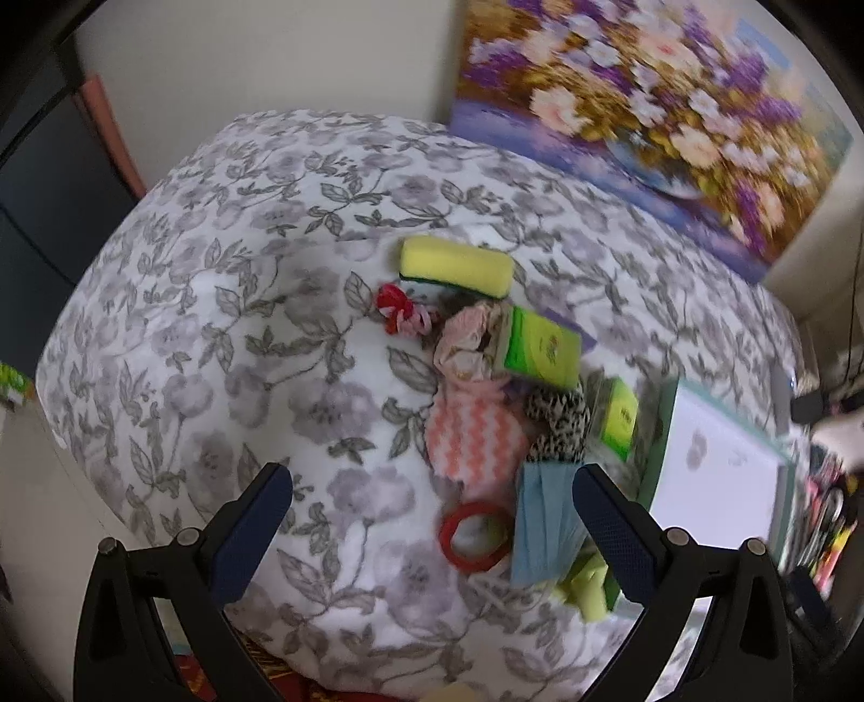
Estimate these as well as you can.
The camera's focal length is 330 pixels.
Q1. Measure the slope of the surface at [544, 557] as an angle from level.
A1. around 3 deg

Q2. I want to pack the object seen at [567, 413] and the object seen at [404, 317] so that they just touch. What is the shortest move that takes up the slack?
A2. around 10 cm

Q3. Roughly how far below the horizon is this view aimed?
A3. around 66 deg

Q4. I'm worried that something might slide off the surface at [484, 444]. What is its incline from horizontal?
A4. around 19 deg

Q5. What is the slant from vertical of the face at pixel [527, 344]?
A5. around 73 deg

